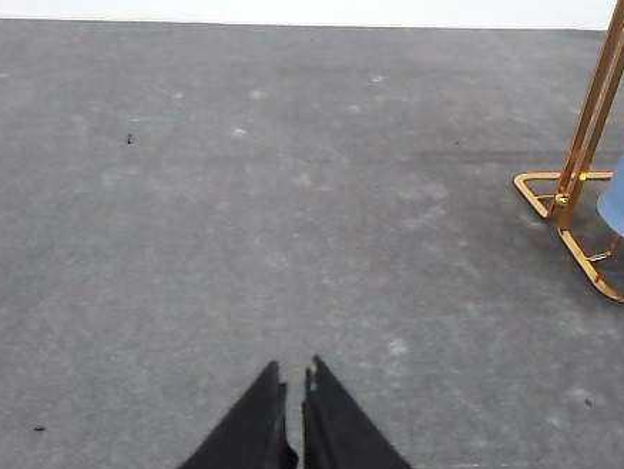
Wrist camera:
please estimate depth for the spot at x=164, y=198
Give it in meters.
0.390
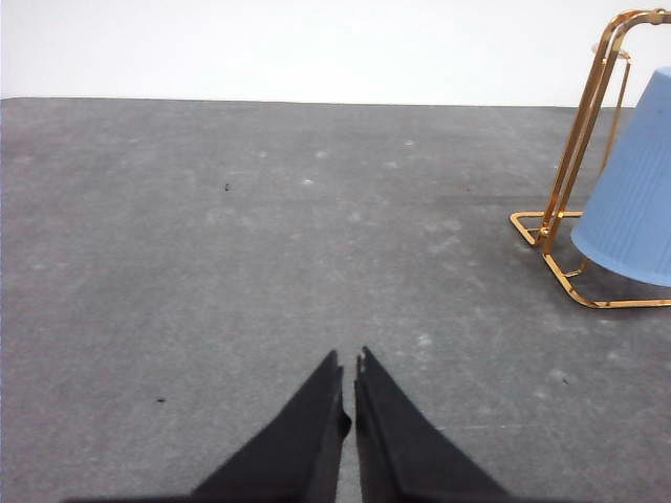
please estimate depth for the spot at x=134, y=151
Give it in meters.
0.520
